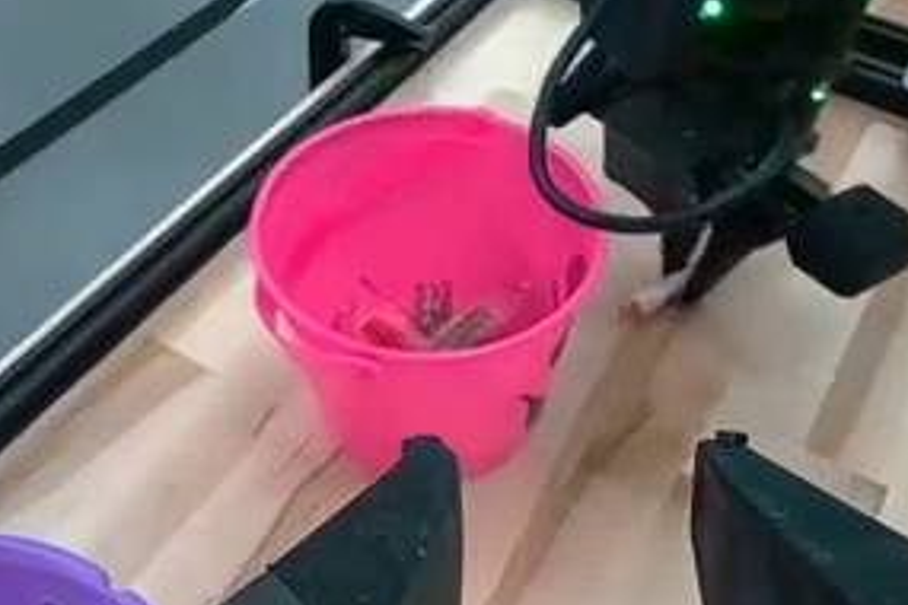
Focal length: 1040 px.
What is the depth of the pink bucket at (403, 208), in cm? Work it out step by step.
True size ≈ 16.0 cm
Opposite edges: (338, 125), (527, 435)
Size in the image = √((527 - 338)² + (435 - 125)²) = 363 px
Distance from the camera = focal length × true size / size in the image = 1040 × 16.0 / 363 = 45.8 cm
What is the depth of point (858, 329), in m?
0.544
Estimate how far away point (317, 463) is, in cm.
47.7
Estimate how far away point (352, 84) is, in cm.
65.0
